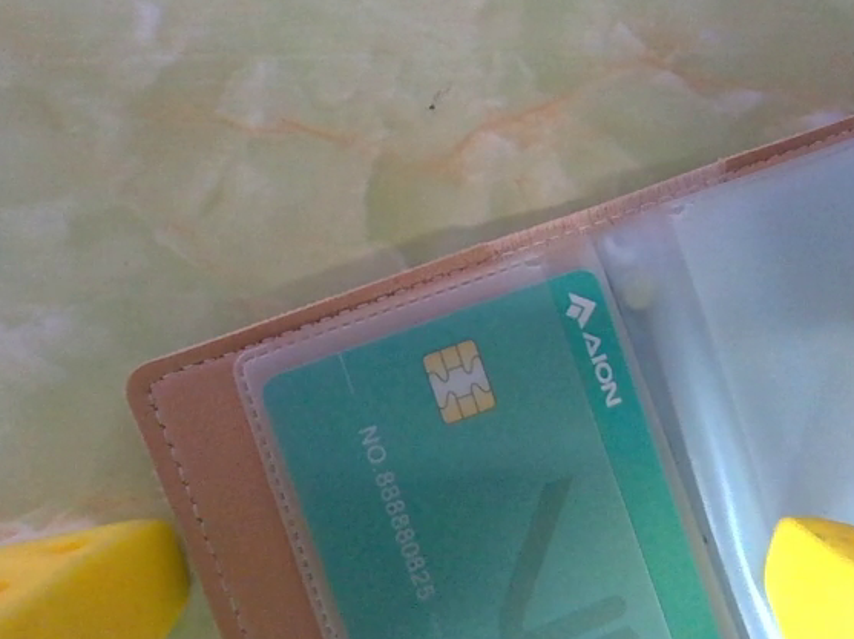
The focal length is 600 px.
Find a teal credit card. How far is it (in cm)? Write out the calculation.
Pixel: (468, 455)
Edge pixels: (330, 589), (662, 476)
Size in the image = sqrt((662 - 330)**2 + (589 - 476)**2) = 351 px
Actual size ~ 5.4 cm
Depth = focal length * actual size / size in the image = 600 * 5.4 / 351 = 9.2 cm
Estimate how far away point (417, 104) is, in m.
0.102
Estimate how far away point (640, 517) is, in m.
0.094
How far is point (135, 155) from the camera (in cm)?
9.5
